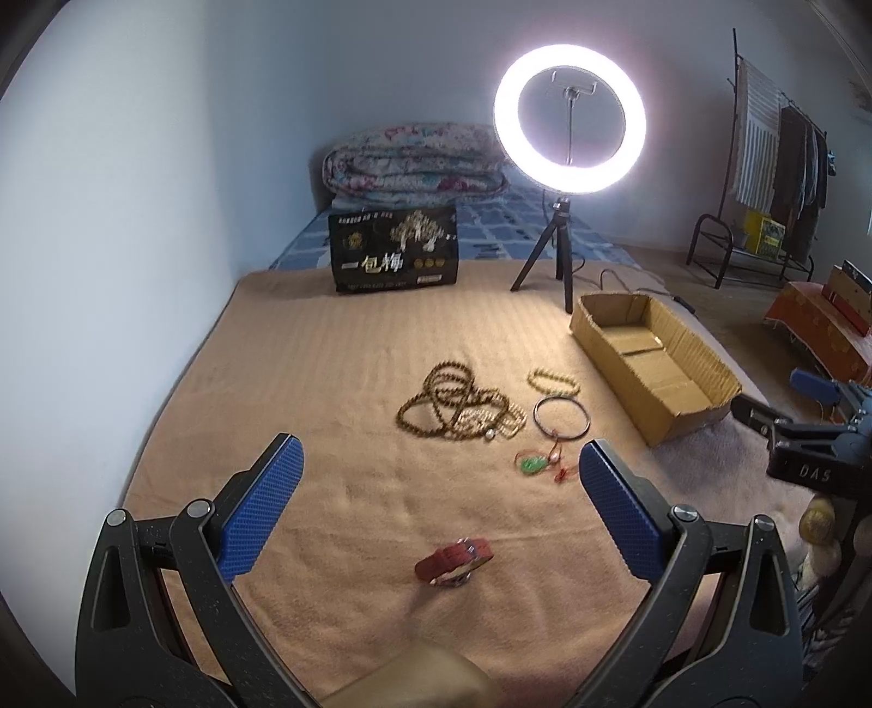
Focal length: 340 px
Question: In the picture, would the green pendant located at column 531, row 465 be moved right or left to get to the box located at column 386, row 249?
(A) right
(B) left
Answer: B

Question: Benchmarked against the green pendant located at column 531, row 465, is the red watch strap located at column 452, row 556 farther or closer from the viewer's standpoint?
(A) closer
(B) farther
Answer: A

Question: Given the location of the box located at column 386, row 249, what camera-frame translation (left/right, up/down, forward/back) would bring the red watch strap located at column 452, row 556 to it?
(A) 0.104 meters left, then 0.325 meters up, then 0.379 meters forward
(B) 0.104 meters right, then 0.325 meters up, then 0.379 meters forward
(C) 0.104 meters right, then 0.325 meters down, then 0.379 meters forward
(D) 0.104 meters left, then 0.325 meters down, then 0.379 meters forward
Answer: A

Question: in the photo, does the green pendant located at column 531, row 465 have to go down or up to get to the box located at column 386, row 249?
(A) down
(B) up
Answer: B

